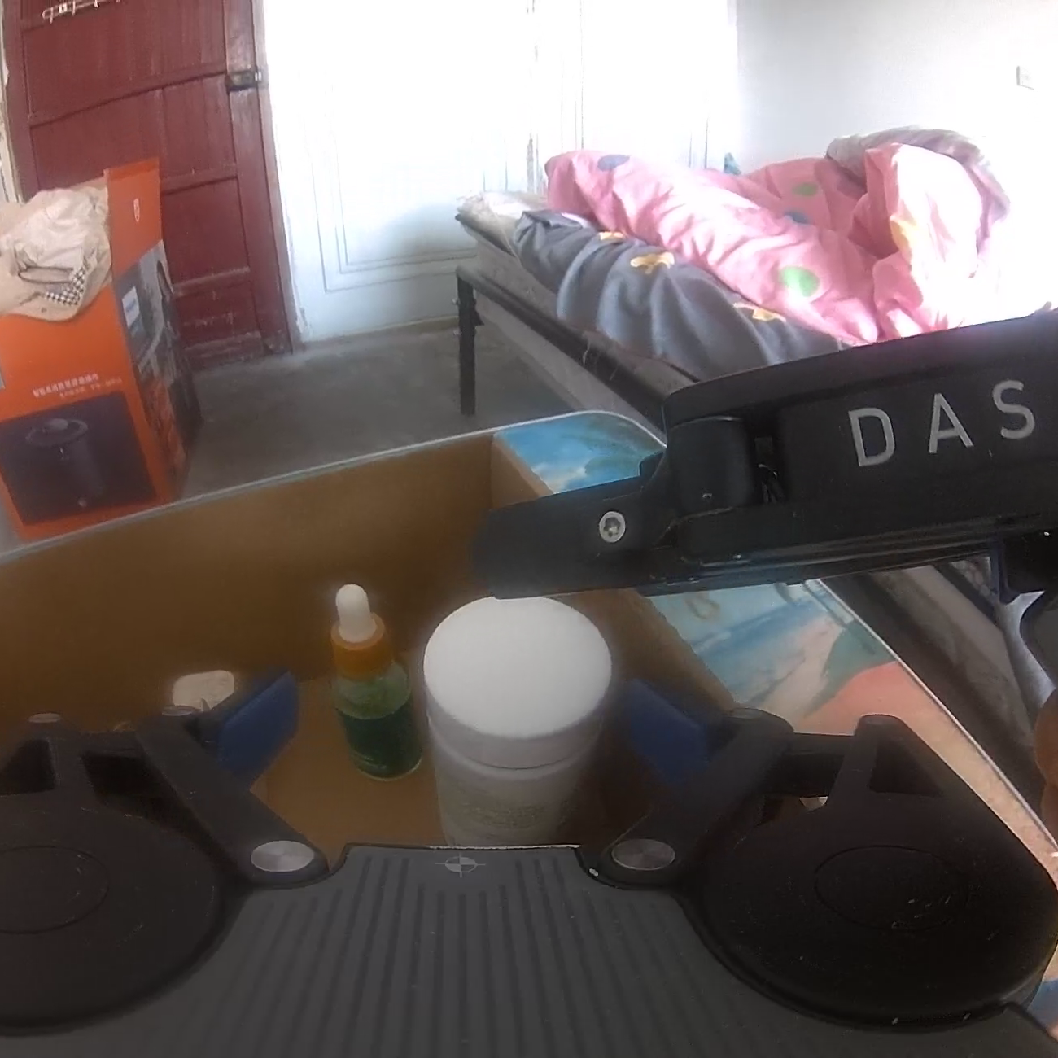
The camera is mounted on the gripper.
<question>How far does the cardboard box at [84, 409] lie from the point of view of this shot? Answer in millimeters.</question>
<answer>995 mm</answer>
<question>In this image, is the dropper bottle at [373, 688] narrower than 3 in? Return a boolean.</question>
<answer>true</answer>
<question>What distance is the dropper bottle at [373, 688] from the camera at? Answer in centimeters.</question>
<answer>21.0 cm</answer>
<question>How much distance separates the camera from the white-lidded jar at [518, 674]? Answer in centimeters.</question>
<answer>15.6 cm</answer>
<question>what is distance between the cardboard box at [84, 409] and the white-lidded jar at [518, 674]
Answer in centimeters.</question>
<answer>115.3 cm</answer>
